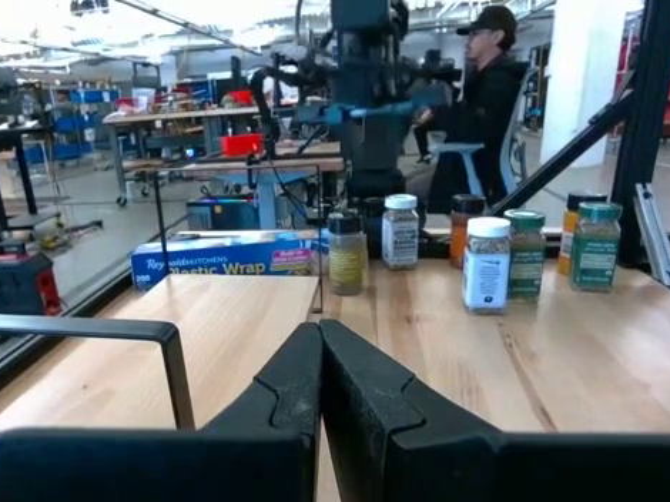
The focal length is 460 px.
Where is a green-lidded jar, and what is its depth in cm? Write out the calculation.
Position in the image: (596, 240)
Edge pixels: (588, 290), (602, 203)
Apparent span = √((602 - 588)² + (290 - 203)²) = 88 px
True span ≈ 11.1 cm
Depth = focal length × true span / apparent span = 460 × 11.1 / 88 = 58.0 cm
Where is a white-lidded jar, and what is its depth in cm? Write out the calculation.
Position in the image: (485, 268)
Edge pixels: (486, 217), (486, 313)
Apparent span = 313 - 217 = 96 px
True span ≈ 11.1 cm
Depth = focal length × true span / apparent span = 460 × 11.1 / 96 = 53.2 cm
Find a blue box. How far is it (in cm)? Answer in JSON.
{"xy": [254, 251], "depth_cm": 67.8}
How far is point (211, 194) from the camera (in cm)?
277.8
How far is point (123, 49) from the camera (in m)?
3.893
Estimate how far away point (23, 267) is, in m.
2.079
